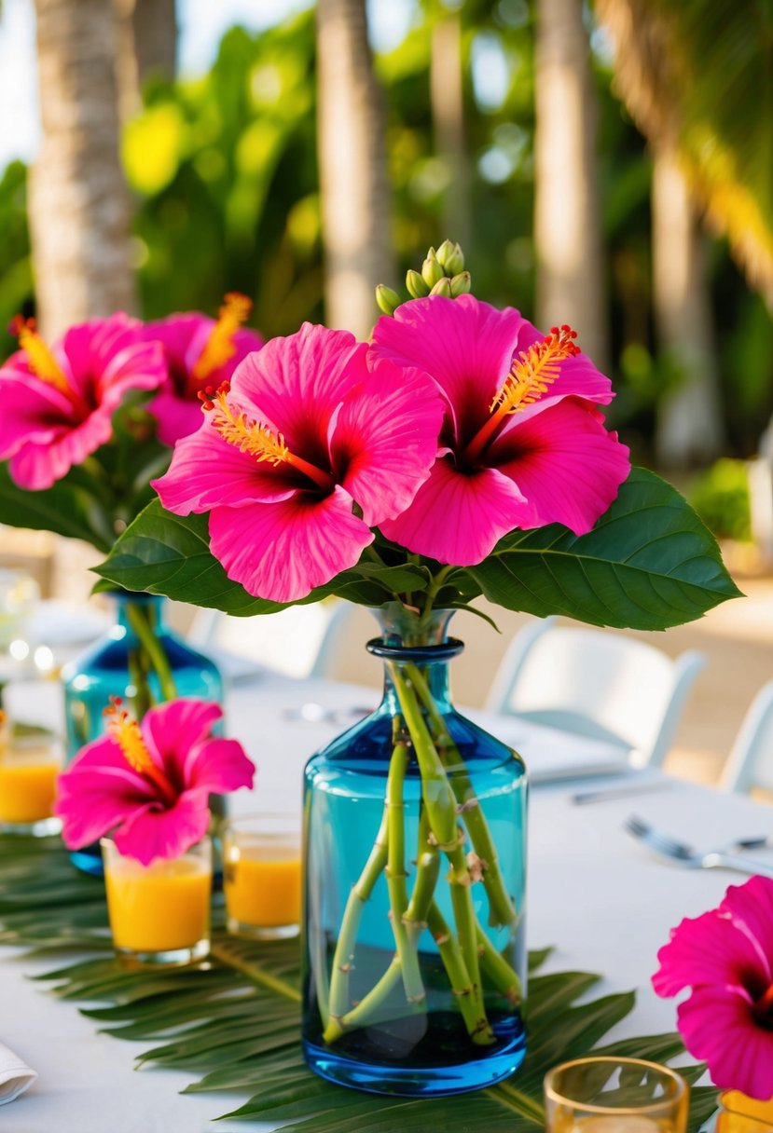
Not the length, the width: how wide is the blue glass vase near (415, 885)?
11.4 cm
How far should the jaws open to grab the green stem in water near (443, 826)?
1.1 cm
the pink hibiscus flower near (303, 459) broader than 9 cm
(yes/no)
yes
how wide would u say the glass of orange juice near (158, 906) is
6.3 cm
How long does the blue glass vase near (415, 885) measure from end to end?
24.7 cm
